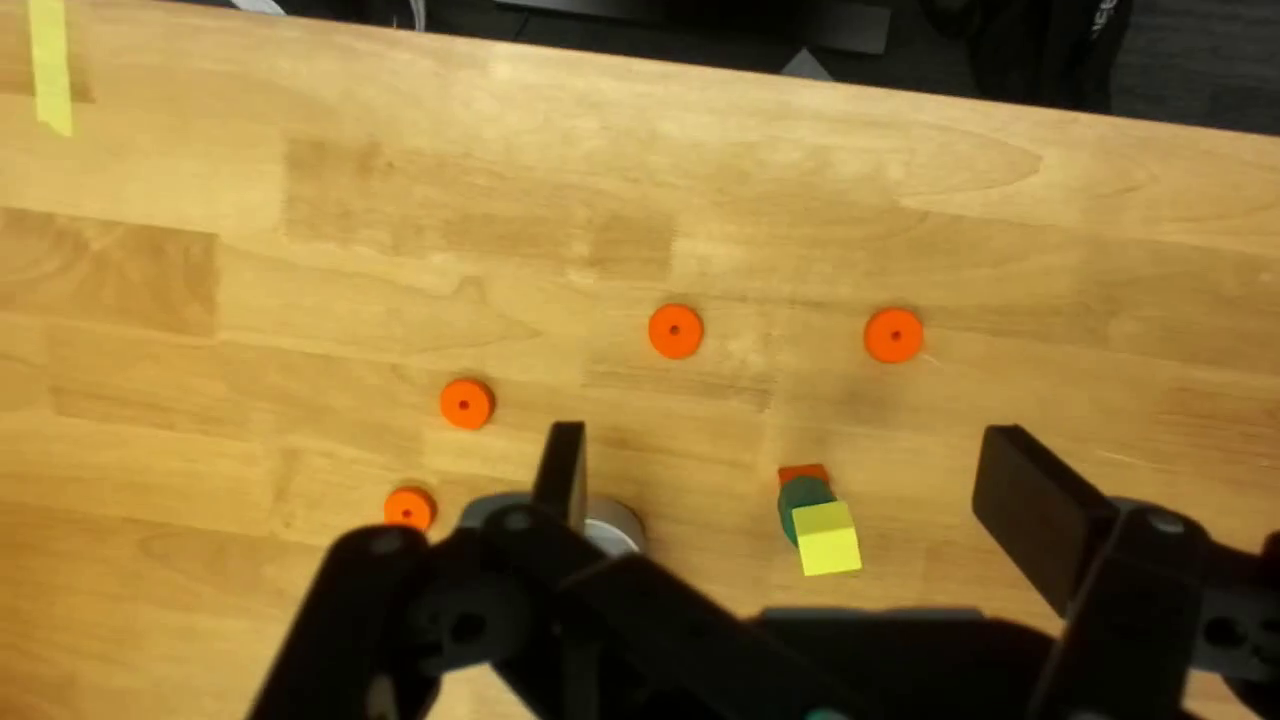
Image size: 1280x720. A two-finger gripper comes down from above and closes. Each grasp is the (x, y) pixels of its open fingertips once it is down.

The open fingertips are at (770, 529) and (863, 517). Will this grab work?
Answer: Yes

